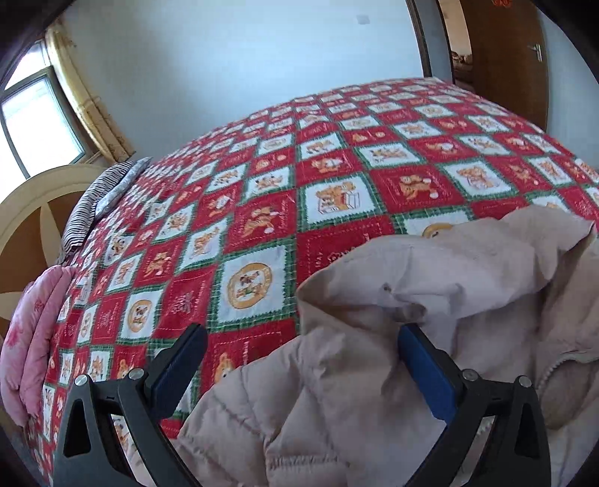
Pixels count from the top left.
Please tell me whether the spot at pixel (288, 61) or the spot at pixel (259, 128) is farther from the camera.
It would be the spot at pixel (288, 61).

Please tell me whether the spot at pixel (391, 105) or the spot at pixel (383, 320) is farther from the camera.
It would be the spot at pixel (391, 105).

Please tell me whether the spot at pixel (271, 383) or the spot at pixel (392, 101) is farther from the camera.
It would be the spot at pixel (392, 101).

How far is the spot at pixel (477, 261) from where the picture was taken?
Roughly 0.096 metres from the viewpoint.

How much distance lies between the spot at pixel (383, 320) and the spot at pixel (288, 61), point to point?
Best guess: 1.923 metres.

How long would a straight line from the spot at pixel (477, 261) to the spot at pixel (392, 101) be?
Best guess: 0.609 metres.

